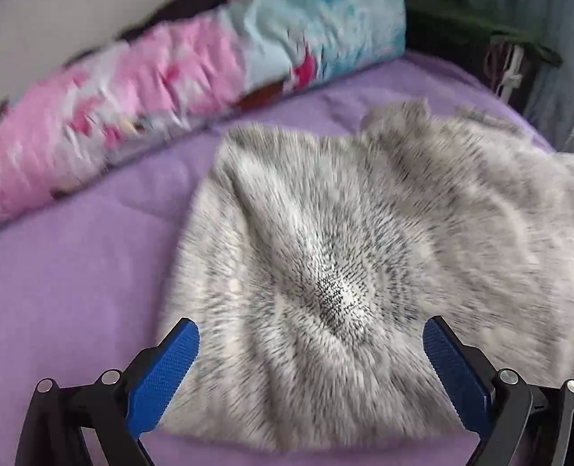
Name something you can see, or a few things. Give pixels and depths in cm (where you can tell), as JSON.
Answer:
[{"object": "purple bedsheet", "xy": [70, 269]}, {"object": "fluffy grey-white knitted garment", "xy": [380, 247], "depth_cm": 20.2}]

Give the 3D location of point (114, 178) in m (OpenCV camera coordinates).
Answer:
(-0.290, -0.094, 0.387)

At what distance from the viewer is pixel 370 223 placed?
21.6cm

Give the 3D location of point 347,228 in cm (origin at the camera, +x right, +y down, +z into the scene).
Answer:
(4.8, -0.4, 21.7)

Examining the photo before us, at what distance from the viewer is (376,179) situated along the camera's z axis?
0.24m

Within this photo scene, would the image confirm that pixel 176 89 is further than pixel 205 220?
Yes

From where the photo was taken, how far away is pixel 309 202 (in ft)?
0.78

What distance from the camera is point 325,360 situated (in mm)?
161

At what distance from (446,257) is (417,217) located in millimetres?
44

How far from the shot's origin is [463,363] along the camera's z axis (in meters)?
0.07

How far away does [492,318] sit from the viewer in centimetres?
13.6

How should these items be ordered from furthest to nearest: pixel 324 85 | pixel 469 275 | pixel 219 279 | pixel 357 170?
pixel 324 85, pixel 357 170, pixel 219 279, pixel 469 275

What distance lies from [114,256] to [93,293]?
0.170 ft

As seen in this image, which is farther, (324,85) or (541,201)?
(324,85)

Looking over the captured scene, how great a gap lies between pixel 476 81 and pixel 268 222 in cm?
55.8

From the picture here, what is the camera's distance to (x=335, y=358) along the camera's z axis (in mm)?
160

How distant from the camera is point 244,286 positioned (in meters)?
0.21

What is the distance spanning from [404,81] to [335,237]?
1.374 ft
